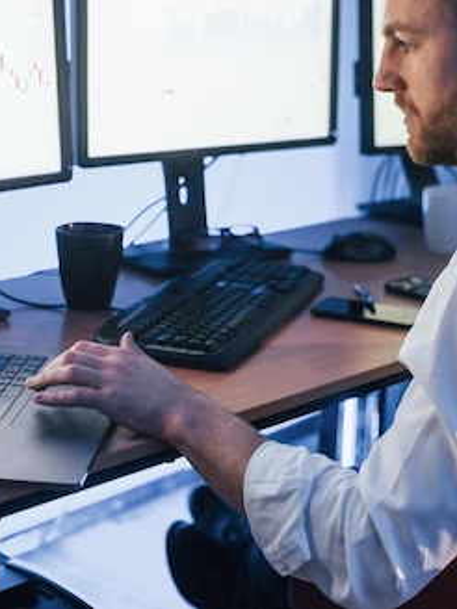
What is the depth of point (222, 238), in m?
2.045
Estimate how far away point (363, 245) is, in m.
2.061
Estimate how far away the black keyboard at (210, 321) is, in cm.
158.9
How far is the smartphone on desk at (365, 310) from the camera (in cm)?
168.5
